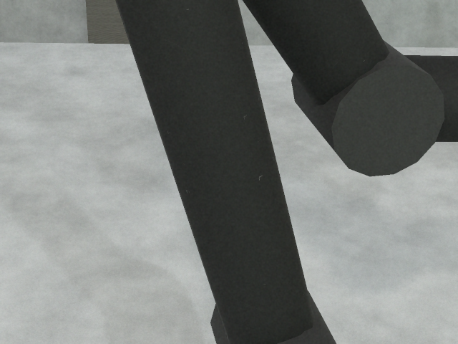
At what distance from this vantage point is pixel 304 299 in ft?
1.01

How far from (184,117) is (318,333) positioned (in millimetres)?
124

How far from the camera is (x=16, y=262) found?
57.2 cm

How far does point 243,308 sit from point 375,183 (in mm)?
437

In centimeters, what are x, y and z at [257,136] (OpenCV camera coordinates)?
(1.0, -1.3, 26.2)

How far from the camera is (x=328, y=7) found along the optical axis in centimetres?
27.3

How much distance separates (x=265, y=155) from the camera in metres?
0.27

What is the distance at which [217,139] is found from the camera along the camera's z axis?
0.25m

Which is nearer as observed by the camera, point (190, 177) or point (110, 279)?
point (190, 177)

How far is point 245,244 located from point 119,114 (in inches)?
23.00

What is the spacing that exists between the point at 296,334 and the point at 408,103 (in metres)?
0.11

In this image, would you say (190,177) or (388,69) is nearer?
(190,177)

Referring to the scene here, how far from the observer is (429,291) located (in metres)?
0.56

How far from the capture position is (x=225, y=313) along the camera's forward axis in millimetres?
305

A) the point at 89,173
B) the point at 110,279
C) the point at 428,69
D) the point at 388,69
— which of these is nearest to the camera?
the point at 388,69

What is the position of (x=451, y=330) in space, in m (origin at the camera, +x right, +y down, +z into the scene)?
(0.160, 0.113, 0.516)

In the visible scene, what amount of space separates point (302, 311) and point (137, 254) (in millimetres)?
300

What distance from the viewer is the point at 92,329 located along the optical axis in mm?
505

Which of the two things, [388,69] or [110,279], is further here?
[110,279]

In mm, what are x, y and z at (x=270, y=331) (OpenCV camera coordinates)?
(17, 67, 301)

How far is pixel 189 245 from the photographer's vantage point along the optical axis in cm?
60.1

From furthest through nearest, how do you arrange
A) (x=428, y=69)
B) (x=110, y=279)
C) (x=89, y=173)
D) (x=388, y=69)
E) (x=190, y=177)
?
(x=89, y=173) → (x=110, y=279) → (x=428, y=69) → (x=388, y=69) → (x=190, y=177)
